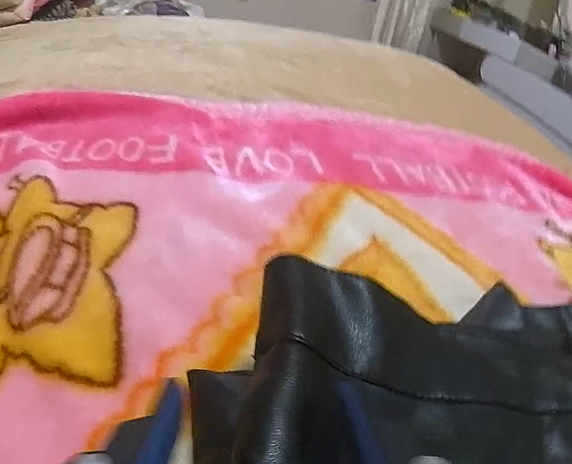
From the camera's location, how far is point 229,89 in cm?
59.5

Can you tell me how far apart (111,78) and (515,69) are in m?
1.955

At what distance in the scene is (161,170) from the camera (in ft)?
1.129

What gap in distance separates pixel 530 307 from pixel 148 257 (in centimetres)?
29.4

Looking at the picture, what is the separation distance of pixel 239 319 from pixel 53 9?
180.8cm

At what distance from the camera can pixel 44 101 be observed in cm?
39.9

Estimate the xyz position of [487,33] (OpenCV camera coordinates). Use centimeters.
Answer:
(117.1, -120.2, 191.1)

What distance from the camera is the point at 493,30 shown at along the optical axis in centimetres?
186.0

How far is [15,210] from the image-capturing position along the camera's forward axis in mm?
262

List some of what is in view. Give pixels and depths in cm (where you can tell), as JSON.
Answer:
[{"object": "pink cartoon blanket", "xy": [0, 333], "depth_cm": 18.0}, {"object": "black leather garment", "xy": [486, 425]}]

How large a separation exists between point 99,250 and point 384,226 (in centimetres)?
22.7

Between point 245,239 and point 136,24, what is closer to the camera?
point 245,239

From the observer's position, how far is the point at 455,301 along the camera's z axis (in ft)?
0.910

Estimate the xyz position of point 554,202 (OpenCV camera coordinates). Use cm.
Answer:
(38.3, -5.8, 47.8)

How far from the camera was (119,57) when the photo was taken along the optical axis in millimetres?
721

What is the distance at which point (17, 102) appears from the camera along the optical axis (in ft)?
1.271

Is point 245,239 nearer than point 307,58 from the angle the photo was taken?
Yes

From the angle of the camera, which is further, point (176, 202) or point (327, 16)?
point (327, 16)
